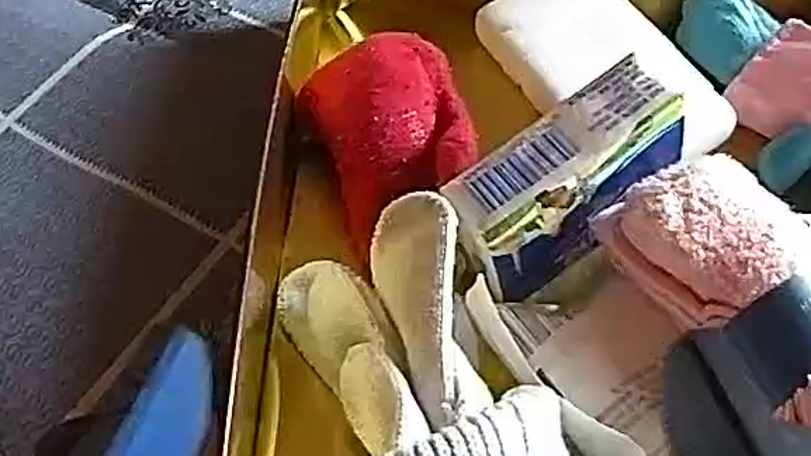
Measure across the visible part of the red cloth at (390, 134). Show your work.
Physical size ≈ 5.0 cm
Edge pixels: (331, 159), (464, 104)
Apparent size = √((464 - 331)² + (159 - 104)²) = 144 px
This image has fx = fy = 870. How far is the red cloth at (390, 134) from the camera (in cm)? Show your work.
Distance = focal length · physical size / apparent size = 870 · 5.0 / 144 = 30.2 cm
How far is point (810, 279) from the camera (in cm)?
20.7
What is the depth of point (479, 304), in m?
0.225
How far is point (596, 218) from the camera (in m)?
0.240
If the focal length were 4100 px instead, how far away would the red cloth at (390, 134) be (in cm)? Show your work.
Distance = focal length · physical size / apparent size = 4100 · 5.0 / 144 = 142.4 cm
